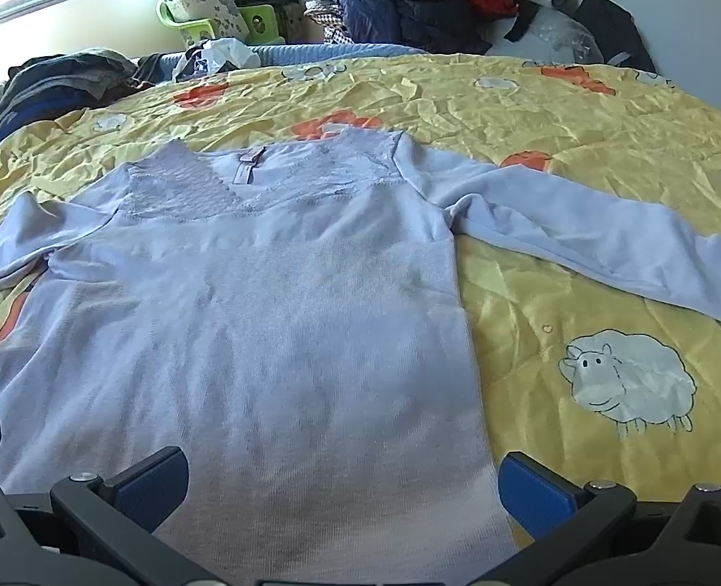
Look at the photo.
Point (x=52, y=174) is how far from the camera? 485 mm
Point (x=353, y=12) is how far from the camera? 1496 mm
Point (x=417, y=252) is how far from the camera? 297 mm
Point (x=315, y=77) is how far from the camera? 716 mm
